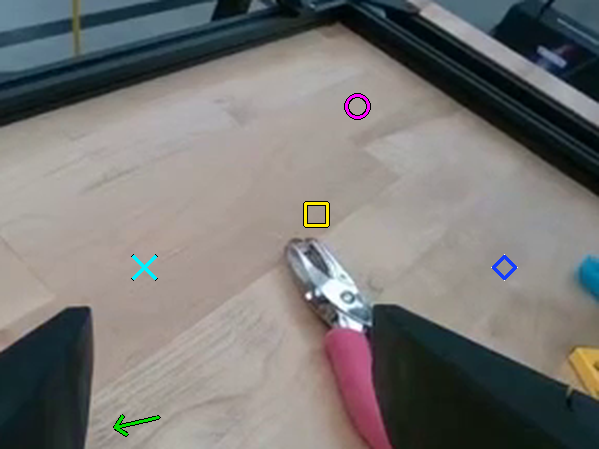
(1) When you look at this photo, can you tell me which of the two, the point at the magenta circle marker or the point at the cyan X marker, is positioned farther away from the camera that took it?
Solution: The point at the magenta circle marker lies farther out.
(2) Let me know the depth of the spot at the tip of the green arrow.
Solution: It's roughly 10.2 inches from the lens.
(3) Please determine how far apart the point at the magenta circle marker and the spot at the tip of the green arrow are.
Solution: Around 13.2 inches.
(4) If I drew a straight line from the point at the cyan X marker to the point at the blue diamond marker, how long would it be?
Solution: About 9.3 inches, straight-line.
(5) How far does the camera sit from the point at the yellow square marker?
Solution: Looks like 16.2 inches.
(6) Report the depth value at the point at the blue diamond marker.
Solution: It's 17.7 inches away.
